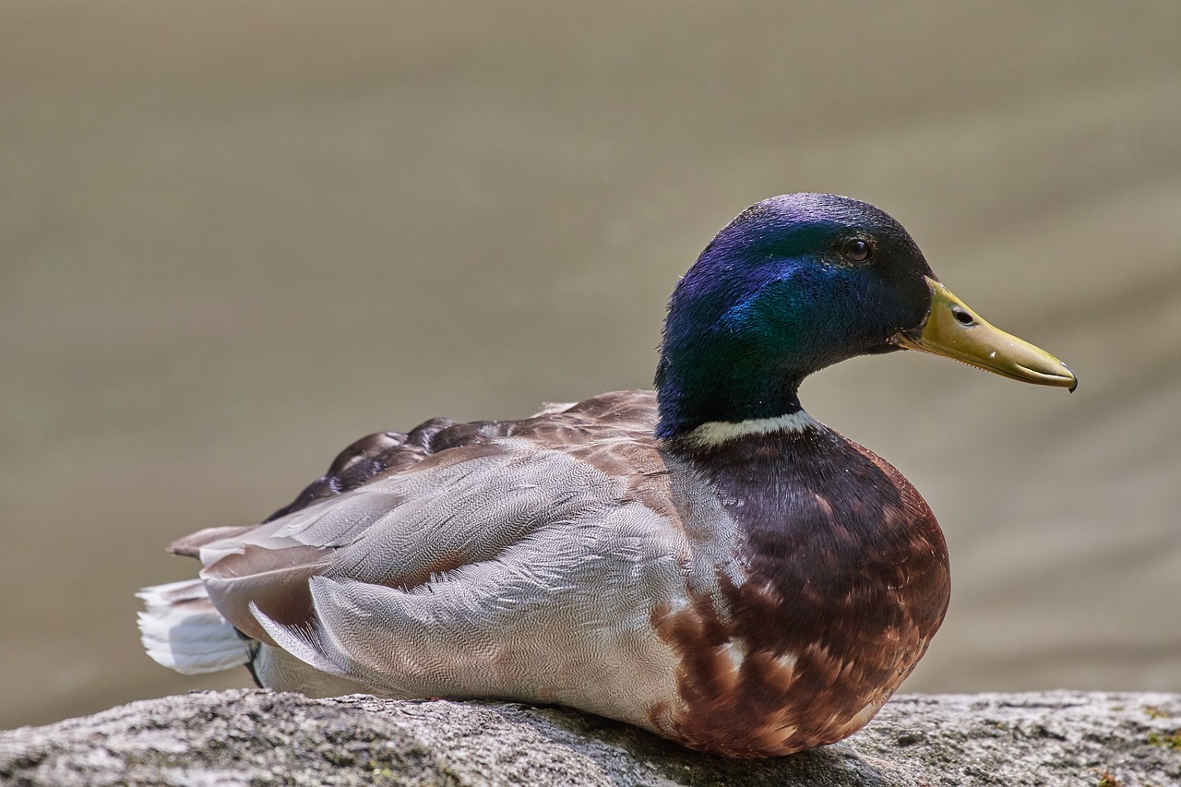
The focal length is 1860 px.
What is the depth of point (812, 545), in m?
0.571
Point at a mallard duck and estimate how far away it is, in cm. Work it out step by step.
Location: (628, 520)
Endpoints: (175, 669), (1067, 371)
Apparent size = sqrt((1067 - 175)^2 + (669 - 371)^2) = 940 px
Physical size ≈ 30.0 cm
Depth = focal length * physical size / apparent size = 1860 * 30.0 / 940 = 59.4 cm
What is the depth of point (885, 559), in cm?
57.7
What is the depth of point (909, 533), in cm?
58.8
